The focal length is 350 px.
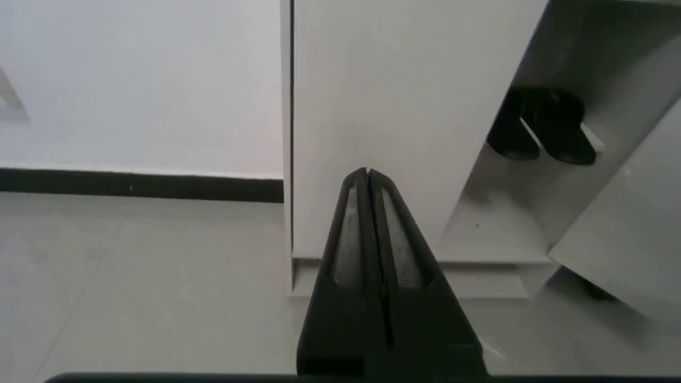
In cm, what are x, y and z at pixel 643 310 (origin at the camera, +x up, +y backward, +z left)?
(-18.3, -54.9, -48.7)

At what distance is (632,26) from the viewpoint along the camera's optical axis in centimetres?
48.8

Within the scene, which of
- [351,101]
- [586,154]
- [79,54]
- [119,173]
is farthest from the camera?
[119,173]

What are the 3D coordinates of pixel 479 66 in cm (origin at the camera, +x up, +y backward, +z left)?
(13.3, -35.3, -14.4)

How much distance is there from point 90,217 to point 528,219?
2.991 feet

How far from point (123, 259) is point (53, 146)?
0.28 m

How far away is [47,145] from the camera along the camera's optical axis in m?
0.70

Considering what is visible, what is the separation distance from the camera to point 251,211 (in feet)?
2.59

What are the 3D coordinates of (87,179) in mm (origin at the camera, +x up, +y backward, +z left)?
(36, -754, 551)

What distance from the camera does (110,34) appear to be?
56.8cm

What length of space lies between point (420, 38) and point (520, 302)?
23.94 inches

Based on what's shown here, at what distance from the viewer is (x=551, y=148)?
0.49 meters

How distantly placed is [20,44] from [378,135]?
0.63 metres

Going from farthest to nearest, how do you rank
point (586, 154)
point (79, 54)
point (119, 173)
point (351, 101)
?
point (119, 173) > point (79, 54) > point (586, 154) > point (351, 101)

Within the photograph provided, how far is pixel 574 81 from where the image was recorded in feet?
1.95

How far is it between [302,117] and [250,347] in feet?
1.38

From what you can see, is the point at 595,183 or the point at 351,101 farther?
the point at 595,183

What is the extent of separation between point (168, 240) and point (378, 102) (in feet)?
1.85

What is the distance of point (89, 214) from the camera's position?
0.74 metres

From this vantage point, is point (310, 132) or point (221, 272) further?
point (221, 272)

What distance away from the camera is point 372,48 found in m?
0.33

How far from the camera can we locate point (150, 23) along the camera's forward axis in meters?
0.56

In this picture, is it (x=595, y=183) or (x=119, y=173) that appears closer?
(x=595, y=183)
